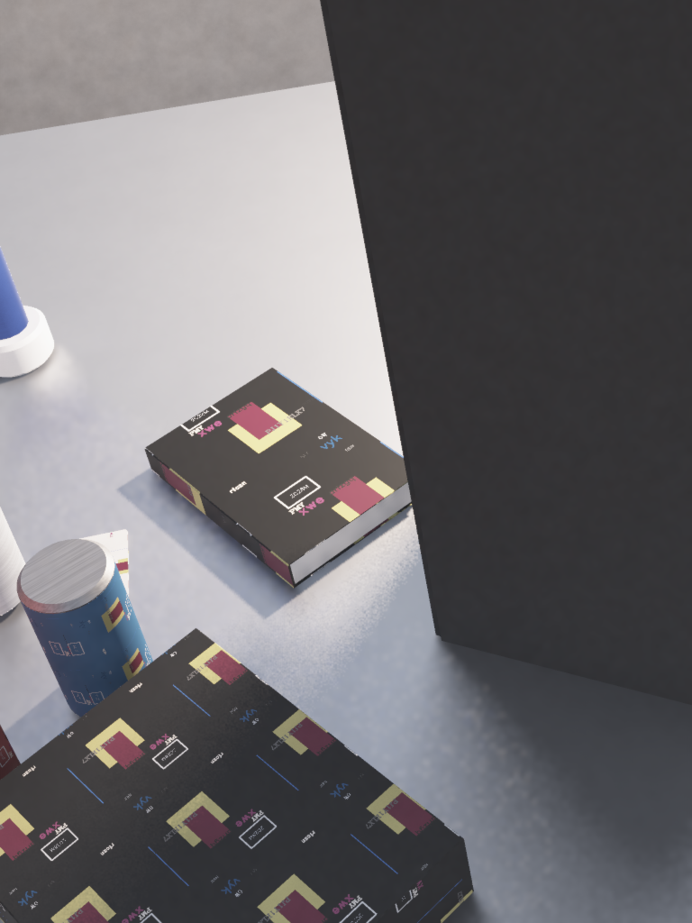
Comparing the can at pixel (83,620) and the spot at pixel (59,247), the smaller distance from the camera belongs to the can at pixel (83,620).
Looking through the camera, the book at pixel (283,474) is about one hundred fourteen centimetres away.
Relative to the camera, the spot at pixel (123,557) sits at a depth of one hundred fourteen centimetres.
As far as I can tell, the spot at pixel (550,616) is ninety-five centimetres from the camera.
From where the picture was taken, the spot at pixel (338,424) is about one hundred eighteen centimetres away.
Given the spot at pixel (456,224) and the spot at pixel (259,461), the farther one from the lens is the spot at pixel (259,461).
The spot at pixel (17,371) is at a depth of one hundred thirty-three centimetres.
